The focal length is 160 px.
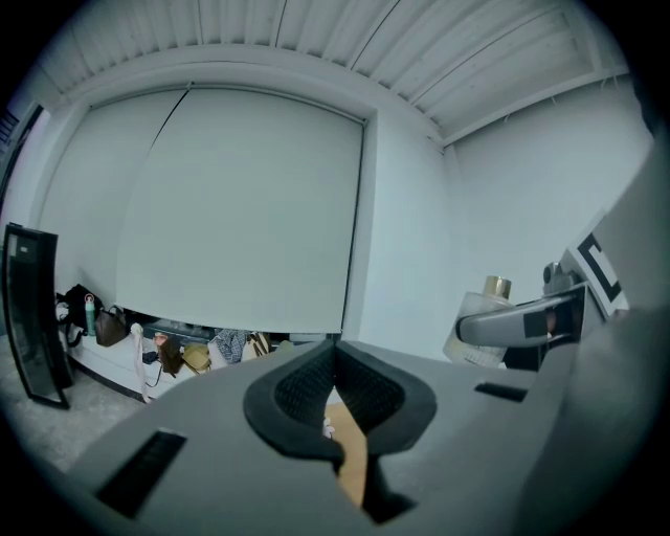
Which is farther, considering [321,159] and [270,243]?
[321,159]

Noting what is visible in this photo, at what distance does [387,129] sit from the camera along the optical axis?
1.173 m

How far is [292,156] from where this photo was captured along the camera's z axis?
1040 millimetres

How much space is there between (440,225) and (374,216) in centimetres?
81.3

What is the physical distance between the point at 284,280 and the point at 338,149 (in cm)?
117.5

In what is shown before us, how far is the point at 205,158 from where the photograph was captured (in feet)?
2.624

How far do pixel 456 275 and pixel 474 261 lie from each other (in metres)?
0.232

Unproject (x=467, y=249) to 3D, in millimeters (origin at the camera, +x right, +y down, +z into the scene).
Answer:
(1339, -152, 1316)

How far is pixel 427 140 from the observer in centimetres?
141.6

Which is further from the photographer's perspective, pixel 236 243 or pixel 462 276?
pixel 462 276

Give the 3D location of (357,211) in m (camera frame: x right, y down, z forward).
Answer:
(0.186, -0.427, 1.232)

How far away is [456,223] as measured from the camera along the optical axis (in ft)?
4.691

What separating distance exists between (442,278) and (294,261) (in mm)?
1329

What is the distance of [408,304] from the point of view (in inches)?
45.10

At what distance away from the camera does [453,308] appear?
1352 millimetres

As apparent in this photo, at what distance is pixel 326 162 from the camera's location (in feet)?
3.750

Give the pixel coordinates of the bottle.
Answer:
(476, 305)
